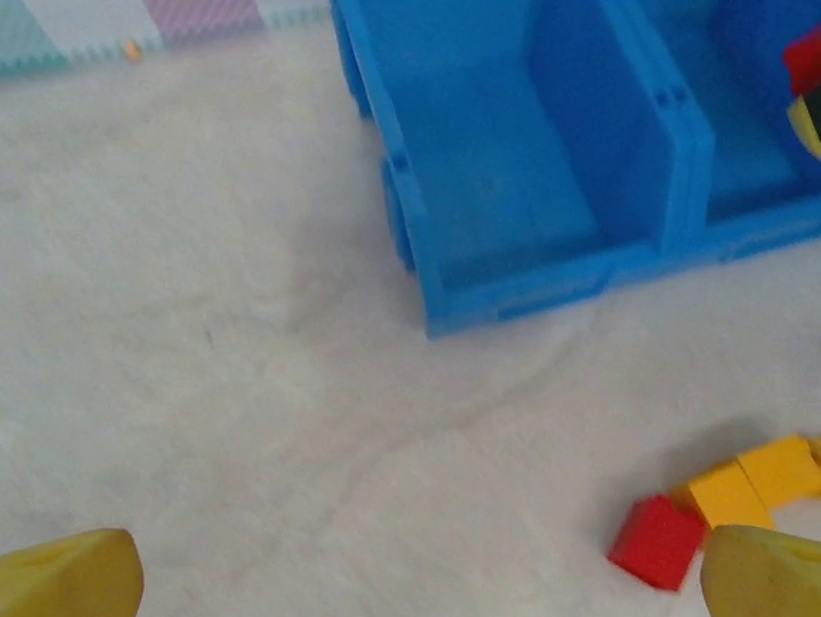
Question: If someone crossed the red lego at pixel x=660, y=537 over to the gripper's opposite side, would it move left or right as seen by the camera?
Answer: left

Question: To find the blue tray at pixel x=584, y=149 in a copy of this photo flipped top-to-bottom, should you look on the right or left?
Answer: right

Question: To move the blue tray at pixel x=584, y=149 farther from the frame's centre, would a right or left pan of the camera help?
Answer: left

